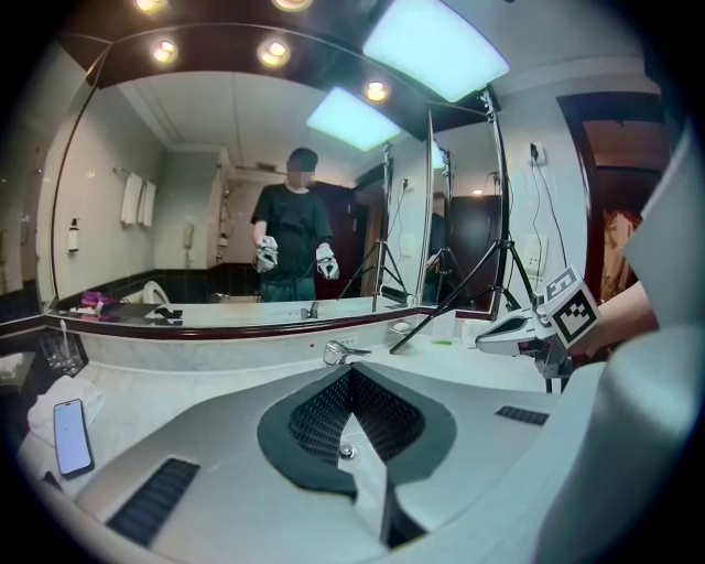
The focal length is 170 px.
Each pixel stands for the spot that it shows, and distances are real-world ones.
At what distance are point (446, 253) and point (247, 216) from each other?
2.269m

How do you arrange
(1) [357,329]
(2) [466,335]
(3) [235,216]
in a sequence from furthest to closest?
(3) [235,216] > (2) [466,335] > (1) [357,329]

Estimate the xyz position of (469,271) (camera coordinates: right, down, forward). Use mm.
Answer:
(667, -45, 810)

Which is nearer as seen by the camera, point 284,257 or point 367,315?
point 367,315

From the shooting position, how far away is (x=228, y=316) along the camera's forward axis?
0.687 meters

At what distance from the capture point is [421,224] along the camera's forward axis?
101.0 centimetres

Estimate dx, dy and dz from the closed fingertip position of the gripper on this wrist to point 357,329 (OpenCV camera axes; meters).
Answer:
(0.016, 0.113, 0.421)

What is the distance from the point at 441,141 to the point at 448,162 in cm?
18.0

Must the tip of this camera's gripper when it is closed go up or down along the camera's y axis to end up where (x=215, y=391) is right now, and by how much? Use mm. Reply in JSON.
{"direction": "down", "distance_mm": 210}

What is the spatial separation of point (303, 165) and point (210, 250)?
138.0 centimetres

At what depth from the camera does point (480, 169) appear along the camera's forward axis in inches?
27.42

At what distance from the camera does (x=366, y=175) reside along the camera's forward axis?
1.933 meters

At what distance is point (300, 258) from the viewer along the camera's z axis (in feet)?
3.512

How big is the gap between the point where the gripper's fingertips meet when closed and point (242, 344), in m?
0.397

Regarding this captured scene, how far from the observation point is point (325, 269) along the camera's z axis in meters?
0.843

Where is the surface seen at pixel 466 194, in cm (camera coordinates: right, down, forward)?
(66.7, -48.9, 77.7)

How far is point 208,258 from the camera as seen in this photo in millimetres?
1413

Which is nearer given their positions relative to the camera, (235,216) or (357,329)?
(357,329)

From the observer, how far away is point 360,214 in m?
2.188

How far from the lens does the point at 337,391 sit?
8.5 cm

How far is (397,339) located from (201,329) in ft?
2.125

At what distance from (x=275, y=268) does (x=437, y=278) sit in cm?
100.9

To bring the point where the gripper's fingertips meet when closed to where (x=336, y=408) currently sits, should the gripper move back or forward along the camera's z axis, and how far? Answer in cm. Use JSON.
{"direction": "back", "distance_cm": 2.7}

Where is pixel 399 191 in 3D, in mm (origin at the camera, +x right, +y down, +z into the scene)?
(360, -650, 1109)

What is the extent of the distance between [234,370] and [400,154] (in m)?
1.556

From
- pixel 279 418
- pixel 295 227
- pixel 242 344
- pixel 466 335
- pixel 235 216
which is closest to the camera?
pixel 279 418

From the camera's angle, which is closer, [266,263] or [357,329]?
[357,329]
